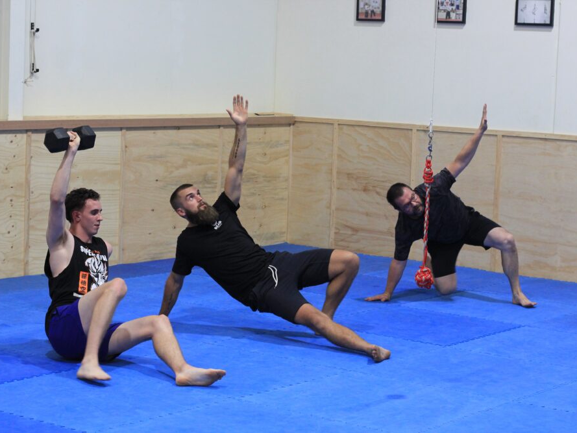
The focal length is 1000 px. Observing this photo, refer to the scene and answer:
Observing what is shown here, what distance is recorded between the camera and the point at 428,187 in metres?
7.00

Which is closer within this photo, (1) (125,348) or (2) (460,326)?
(1) (125,348)

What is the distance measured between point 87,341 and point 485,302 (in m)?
3.33

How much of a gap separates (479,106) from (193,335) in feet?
12.4

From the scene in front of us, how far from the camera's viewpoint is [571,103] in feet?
26.4

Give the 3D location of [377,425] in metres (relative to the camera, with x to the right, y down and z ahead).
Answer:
(0.39, 0.92, 4.40)

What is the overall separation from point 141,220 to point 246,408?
13.3ft

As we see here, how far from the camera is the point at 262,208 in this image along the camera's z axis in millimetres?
9440

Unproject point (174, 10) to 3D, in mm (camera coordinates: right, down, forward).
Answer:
(-996, -1811, 8759)

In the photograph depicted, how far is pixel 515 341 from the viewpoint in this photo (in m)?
6.05

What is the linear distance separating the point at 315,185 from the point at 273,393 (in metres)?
4.87

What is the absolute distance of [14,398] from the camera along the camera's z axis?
15.2 ft

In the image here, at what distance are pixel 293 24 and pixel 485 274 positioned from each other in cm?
315

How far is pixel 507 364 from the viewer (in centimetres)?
551

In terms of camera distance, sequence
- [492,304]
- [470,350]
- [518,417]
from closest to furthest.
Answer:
[518,417], [470,350], [492,304]

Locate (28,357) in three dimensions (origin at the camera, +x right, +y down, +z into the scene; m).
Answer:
(-1.39, 0.75, 5.35)

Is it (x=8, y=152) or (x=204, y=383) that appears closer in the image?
(x=204, y=383)

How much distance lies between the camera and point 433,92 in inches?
346

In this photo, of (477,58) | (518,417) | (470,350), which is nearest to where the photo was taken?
(518,417)

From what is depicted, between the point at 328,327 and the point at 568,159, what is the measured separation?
11.3 feet

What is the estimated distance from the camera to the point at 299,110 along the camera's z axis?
9.67 m

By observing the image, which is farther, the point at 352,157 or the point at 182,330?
the point at 352,157

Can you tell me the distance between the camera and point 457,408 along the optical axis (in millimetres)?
4685
